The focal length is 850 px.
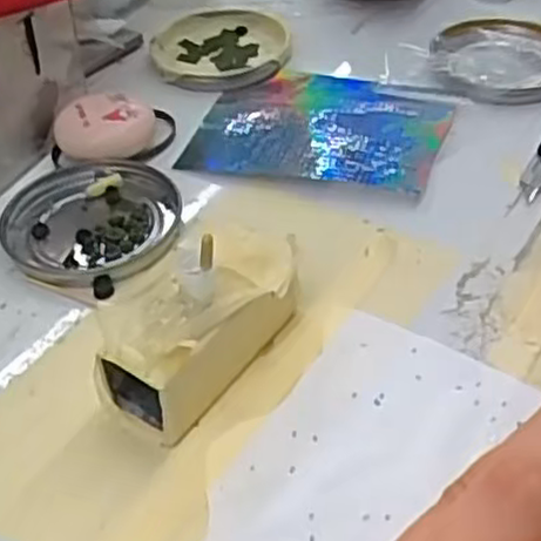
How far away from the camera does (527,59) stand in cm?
45.7

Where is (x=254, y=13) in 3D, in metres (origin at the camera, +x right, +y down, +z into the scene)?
(-0.010, -0.159, 0.520)

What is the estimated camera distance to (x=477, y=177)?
1.289 ft

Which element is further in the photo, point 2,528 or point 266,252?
point 266,252

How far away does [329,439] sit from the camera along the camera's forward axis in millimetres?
292

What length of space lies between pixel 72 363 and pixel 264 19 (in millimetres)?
278

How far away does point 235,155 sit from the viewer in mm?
420

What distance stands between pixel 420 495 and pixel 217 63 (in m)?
0.302

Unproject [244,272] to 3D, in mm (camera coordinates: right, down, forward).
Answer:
(-9, 1, 308)

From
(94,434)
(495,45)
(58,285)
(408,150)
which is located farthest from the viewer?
(495,45)

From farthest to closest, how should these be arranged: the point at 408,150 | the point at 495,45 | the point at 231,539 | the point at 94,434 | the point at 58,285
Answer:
1. the point at 495,45
2. the point at 408,150
3. the point at 58,285
4. the point at 94,434
5. the point at 231,539

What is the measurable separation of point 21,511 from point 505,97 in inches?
12.13

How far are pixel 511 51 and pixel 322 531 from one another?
308mm

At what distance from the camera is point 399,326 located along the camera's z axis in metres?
0.327

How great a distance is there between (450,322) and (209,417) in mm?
100

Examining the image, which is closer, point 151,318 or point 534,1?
point 151,318

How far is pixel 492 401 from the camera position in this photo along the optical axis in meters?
0.300

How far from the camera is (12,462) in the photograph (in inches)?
11.61

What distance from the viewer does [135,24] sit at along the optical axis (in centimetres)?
52.0

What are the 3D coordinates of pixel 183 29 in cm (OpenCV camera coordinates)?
(-5.3, -14.7, 51.4)

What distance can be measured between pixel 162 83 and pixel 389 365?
0.239m

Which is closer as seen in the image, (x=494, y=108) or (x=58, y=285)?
(x=58, y=285)

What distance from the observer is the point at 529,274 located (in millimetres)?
346
